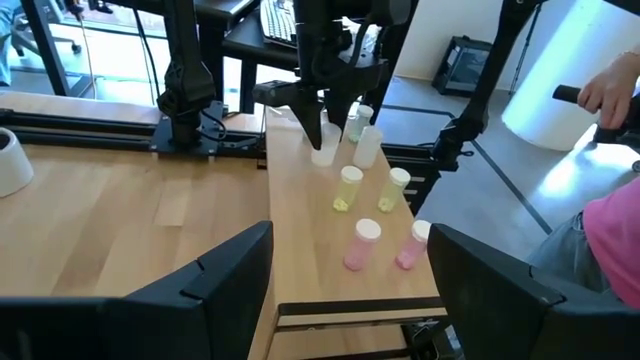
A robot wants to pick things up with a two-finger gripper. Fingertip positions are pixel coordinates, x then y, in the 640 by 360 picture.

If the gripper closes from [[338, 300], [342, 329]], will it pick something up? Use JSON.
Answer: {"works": true}

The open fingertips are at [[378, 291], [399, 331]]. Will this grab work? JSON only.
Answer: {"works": true}

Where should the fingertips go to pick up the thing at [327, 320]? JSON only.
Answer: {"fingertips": [[353, 293], [363, 335]]}

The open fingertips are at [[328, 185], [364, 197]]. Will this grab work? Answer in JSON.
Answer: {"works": true}

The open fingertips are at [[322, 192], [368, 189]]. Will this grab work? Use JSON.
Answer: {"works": true}

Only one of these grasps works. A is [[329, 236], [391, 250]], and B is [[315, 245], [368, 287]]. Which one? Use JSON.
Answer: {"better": "A", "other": "misses"}

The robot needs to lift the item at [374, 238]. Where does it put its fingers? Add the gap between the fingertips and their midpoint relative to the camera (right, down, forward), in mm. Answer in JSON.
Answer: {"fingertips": [[341, 236], [381, 256]], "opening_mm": 47, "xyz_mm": [41, 69, 350]}

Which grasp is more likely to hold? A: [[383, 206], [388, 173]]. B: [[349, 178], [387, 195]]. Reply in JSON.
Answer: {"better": "A", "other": "finger_hits_object"}

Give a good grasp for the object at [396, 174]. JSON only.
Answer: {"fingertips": [[376, 183], [408, 198]]}

